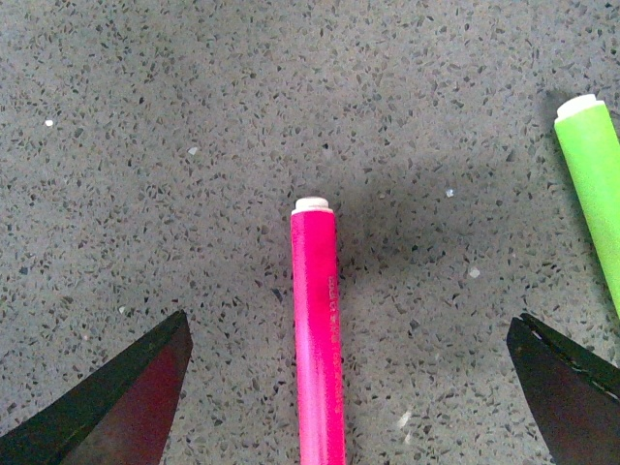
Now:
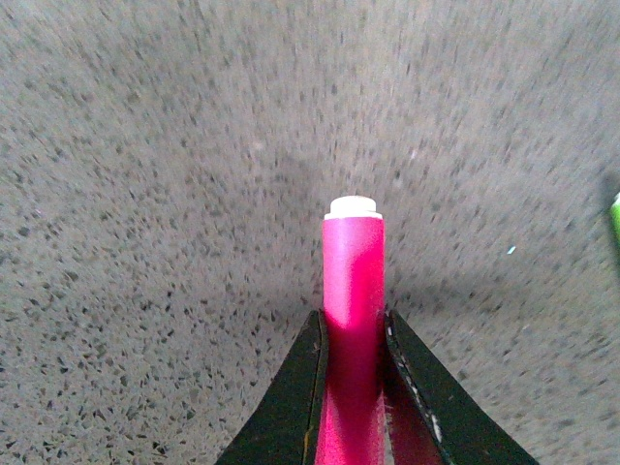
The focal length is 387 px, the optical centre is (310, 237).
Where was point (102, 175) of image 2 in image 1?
[71, 209]
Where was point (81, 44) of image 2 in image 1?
[26, 92]
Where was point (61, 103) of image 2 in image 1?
[24, 152]
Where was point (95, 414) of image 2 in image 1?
hidden
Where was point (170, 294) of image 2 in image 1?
[146, 299]
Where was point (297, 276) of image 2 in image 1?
[249, 262]
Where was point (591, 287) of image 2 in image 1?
[538, 215]
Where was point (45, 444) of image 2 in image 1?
hidden
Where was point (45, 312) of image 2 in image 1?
[55, 332]
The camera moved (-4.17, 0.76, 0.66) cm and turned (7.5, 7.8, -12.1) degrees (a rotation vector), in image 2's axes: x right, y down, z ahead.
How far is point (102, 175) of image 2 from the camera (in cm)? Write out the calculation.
Same point in image 1: (71, 209)
Lens distortion: small
Corrected for the turn = (71, 209) rotated by (-7.5, -7.8, 12.1) degrees = (2, 199)
Parallax in x = 2 - 102 = -100 px
Pixels from centre = 2 - 310 = -308 px
Depth = (focal length * move right - pixels from centre * move ahead) / parallax = (387 * (-4.17) - (-308) * 0.66) / (-100) = (-1613.79 - (-203.28)) / (-100) = -1410.51 / (-100) = 14.1 cm
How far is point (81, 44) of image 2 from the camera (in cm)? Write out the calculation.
Same point in image 1: (26, 92)
Lens distortion: small
Corrected for the turn = (26, 92) rotated by (-7.5, -7.8, 12.1) degrees = (-10, 70)
Parallax in x = -10 - 81 = -91 px
Pixels from centre = -10 - 310 = -320 px
Depth = (focal length * move right - pixels from centre * move ahead) / parallax = (387 * (-4.17) - (-320) * 0.66) / (-91) = (-1613.79 - (-211.2)) / (-91) = -1402.59 / (-91) = 15.4 cm
